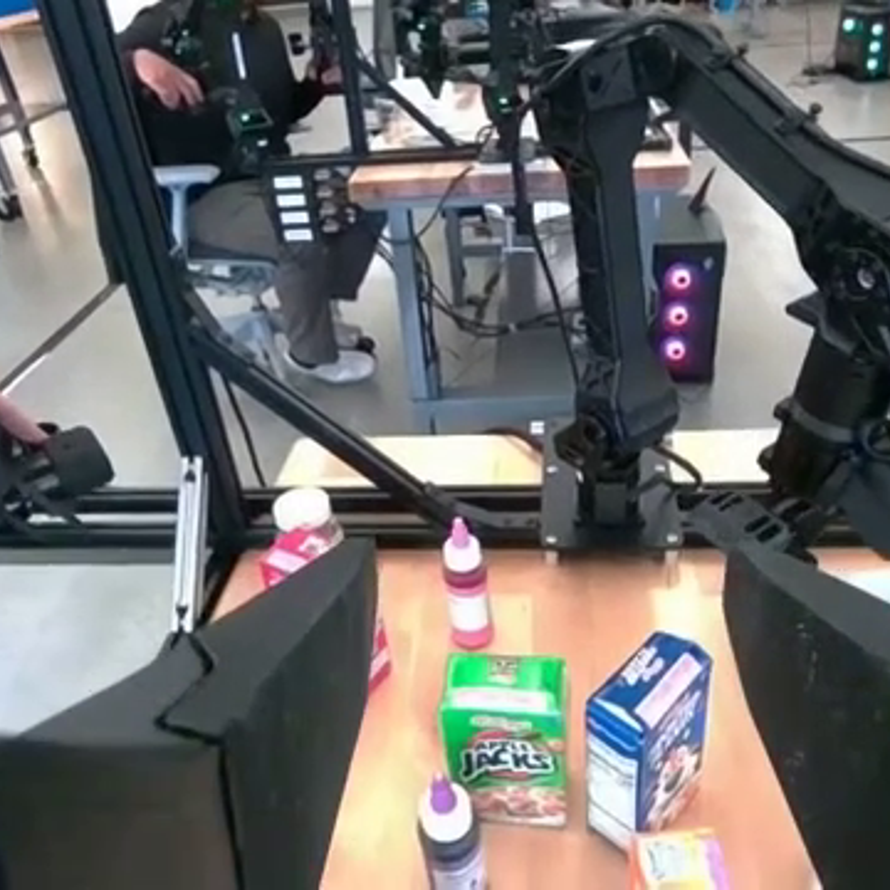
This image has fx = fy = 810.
Work out whether the green carton near x=503, y=737 or the person near x=228, y=75 is the more distant one.
I think the person.
Estimate the distance that separates the person near x=228, y=75 and the green carton near x=503, y=737. Measure in m.
Around 1.826 m.
In the real world, how wide is the green carton near x=503, y=737? Measure in m.
Just about 0.072 m.
